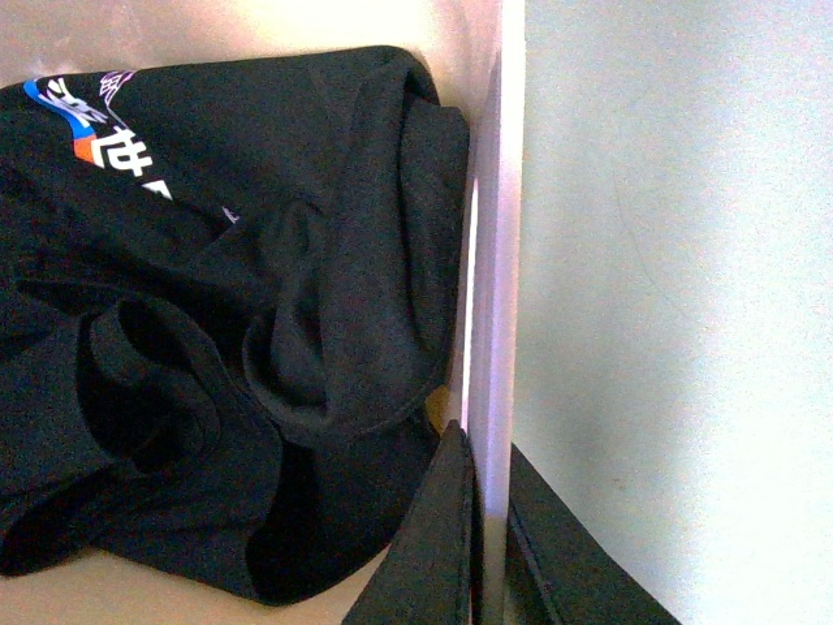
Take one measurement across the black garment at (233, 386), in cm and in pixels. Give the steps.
Actual size ~ 22.6 cm
Edge pixels: (233, 63), (233, 591)
Size in the image = 591 - 63 = 528 px
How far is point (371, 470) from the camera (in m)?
0.233
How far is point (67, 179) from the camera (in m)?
0.266
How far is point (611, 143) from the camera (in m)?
0.345
